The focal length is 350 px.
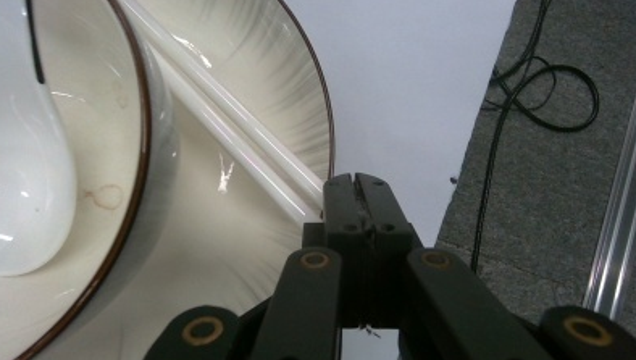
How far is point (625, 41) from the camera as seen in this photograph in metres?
0.956

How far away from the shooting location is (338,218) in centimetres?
8.5

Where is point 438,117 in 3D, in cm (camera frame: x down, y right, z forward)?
(-2.9, 5.6, 16.3)

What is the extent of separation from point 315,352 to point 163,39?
0.439ft

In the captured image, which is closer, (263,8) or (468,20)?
(263,8)

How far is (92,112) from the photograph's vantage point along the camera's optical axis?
133 mm

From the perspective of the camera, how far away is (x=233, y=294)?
0.130 meters

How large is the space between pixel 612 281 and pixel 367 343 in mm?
1045

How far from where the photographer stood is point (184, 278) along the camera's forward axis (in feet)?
0.445

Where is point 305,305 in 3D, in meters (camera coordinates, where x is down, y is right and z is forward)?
(0.021, -0.002, 0.059)

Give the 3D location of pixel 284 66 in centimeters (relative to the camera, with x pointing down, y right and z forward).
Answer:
(-4.4, -1.3, 13.7)

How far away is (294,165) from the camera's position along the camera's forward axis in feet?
0.369

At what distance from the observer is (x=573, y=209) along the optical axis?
885 mm

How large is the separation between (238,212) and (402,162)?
0.076 m

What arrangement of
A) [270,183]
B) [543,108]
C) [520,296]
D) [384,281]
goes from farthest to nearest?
[543,108] > [520,296] > [270,183] > [384,281]

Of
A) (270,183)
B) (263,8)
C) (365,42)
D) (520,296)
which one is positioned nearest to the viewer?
(270,183)

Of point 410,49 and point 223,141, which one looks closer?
point 223,141

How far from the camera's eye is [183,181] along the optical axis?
0.142 m

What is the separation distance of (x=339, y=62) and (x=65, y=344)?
156 mm

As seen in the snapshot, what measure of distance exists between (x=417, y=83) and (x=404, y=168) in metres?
0.041

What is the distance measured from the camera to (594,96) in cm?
92.7

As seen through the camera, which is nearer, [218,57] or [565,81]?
[218,57]

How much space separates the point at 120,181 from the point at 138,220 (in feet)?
0.208
